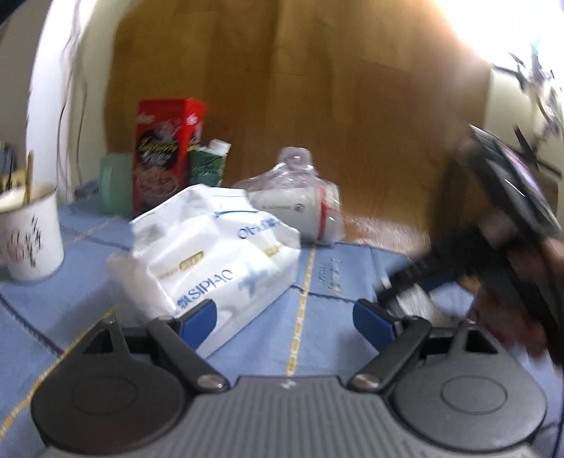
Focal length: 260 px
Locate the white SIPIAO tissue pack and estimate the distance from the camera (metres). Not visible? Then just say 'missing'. x=212, y=257, 0.168 meters
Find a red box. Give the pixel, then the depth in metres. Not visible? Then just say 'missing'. x=166, y=152, 0.320 meters
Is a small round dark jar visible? no
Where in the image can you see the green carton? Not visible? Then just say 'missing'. x=208, y=166
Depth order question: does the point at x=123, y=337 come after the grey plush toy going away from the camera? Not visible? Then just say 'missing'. missing
